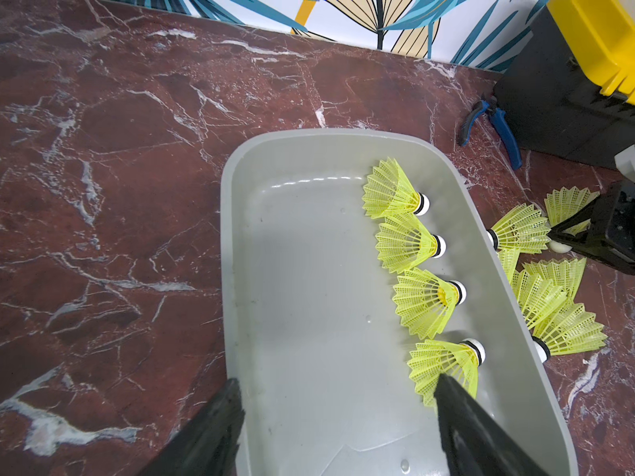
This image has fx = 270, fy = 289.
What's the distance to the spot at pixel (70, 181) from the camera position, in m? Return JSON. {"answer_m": 0.270}
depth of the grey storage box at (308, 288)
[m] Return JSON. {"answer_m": 0.271}
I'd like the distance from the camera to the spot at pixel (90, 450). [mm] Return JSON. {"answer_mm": 201}
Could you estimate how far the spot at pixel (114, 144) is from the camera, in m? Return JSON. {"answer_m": 0.292}
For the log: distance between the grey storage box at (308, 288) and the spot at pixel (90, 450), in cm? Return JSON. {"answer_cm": 19.0}
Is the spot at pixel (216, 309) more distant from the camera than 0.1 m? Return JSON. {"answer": true}
